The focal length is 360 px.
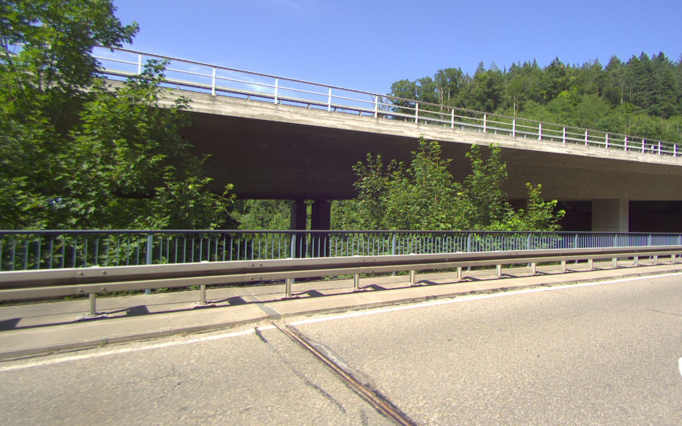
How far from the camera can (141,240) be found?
5748 millimetres

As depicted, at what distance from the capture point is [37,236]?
615cm

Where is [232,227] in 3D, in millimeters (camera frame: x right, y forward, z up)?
(-1917, 6458, -239)

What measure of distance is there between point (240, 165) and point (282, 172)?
87.0 inches

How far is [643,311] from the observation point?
579 cm

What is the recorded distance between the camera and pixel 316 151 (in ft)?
64.2

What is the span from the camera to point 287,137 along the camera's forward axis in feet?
60.2

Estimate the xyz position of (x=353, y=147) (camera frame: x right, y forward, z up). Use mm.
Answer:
(705, 20374, 3515)

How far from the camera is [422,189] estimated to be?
11.4m

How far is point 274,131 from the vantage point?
17.2 meters

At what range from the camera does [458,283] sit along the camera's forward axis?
23.7ft

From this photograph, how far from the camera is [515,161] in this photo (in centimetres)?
2674

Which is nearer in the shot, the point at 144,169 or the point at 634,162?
the point at 144,169

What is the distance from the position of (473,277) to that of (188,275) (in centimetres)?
584

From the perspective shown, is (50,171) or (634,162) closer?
(50,171)

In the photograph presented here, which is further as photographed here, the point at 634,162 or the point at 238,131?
the point at 634,162

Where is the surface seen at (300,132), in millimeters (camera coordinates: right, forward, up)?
(-1922, 17366, 3681)

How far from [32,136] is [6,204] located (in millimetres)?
1312

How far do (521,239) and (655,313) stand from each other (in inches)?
246

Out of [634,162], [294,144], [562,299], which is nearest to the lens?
[562,299]

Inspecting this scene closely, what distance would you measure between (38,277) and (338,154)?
16.8m

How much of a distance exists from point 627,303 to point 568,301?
3.18 ft

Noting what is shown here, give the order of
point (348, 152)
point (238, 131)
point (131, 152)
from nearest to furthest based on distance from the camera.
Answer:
point (131, 152), point (238, 131), point (348, 152)
